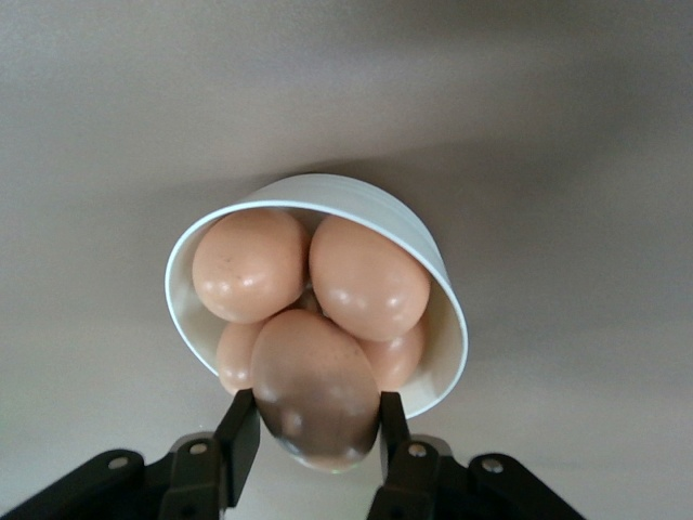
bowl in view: true
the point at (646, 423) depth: 0.231 m
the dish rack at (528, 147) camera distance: can't see any dish rack
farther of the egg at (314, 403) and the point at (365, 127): the point at (365, 127)
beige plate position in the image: not in the image
